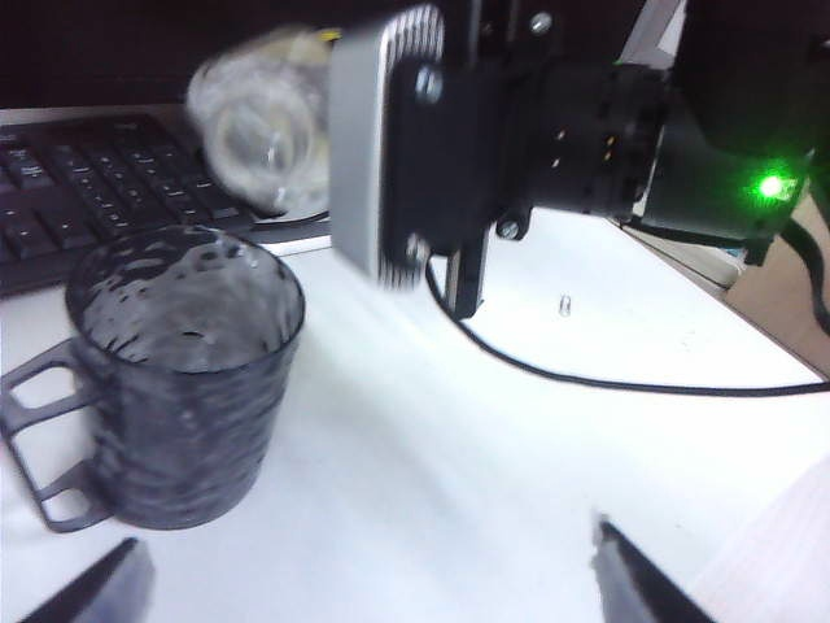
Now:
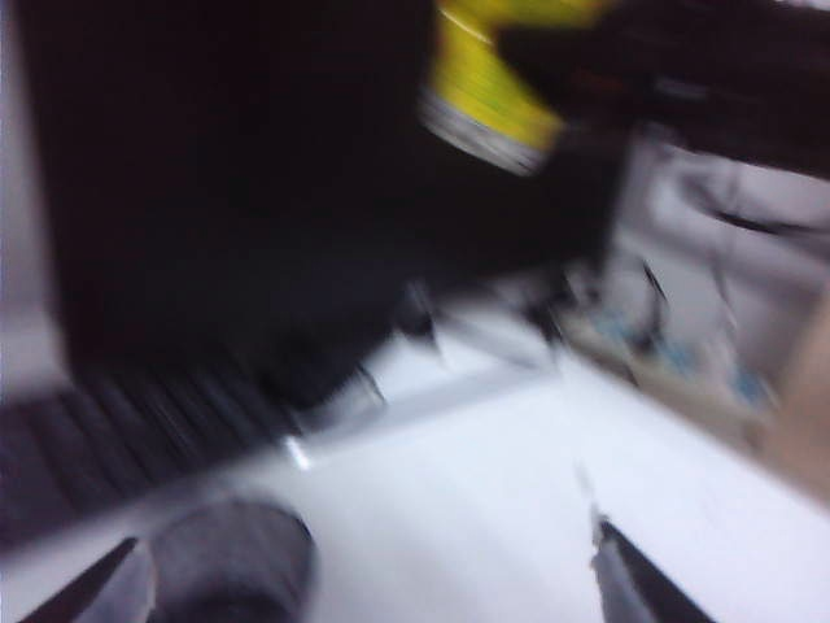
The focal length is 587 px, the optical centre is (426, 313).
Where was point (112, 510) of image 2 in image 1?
[11, 280]
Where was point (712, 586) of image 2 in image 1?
[686, 418]
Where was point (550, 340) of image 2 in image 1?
hidden
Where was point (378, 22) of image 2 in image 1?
out of view
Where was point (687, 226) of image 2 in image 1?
hidden
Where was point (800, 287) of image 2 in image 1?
hidden
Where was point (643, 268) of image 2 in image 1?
hidden
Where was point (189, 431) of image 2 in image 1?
[112, 203]
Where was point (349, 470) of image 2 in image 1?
[308, 272]
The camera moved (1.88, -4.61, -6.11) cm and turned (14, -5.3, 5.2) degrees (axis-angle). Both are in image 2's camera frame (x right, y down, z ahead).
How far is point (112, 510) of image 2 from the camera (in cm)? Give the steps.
Same point in image 1: (11, 280)
Lens distortion: small
Without the rotation = (11, 280) rotated by (-14, 5.3, -5.2) degrees = (84, 457)
Parallax in y = 457 - 510 = -53 px
Pixels from centre = 457 - 313 = 144 px
Depth = (focal length * move down - pixels from centre * move ahead) / parallax = (587 * (-4.61) - 144 * (-6.11)) / (-53) = (-2706.07 - (-879.84)) / (-53) = -1826.23 / (-53) = 34.5 cm
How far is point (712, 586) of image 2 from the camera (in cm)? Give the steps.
Same point in image 1: (686, 418)
Lens distortion: small
Without the rotation = (686, 418) rotated by (-14, 5.3, -5.2) degrees = (794, 555)
Parallax in x = 794 - 712 = 82 px
Pixels from centre = 794 - 426 = 368 px
Depth = (focal length * move right - pixels from centre * move ahead) / parallax = (587 * 1.88 - 368 * (-6.11)) / 82 = (1103.56 - (-2248.48)) / 82 = 3352.04 / 82 = 40.9 cm
